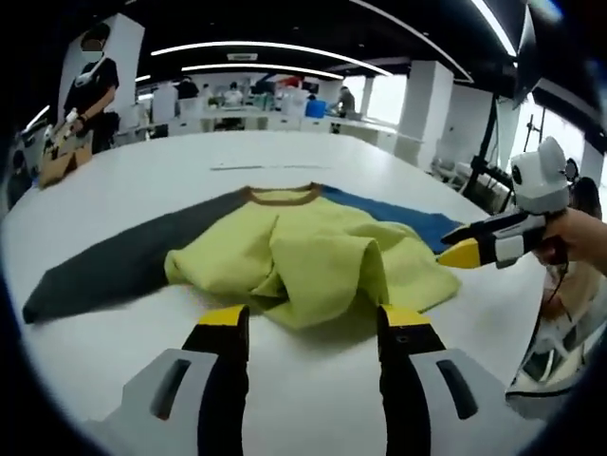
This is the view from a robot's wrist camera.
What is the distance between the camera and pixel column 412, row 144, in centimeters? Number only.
308.7
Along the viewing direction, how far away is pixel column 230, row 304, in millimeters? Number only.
157
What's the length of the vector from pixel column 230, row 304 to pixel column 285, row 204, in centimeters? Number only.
18.1
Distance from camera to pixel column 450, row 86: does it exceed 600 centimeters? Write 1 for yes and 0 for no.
0
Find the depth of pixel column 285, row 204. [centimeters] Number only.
30.4
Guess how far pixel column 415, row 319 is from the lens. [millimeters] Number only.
85
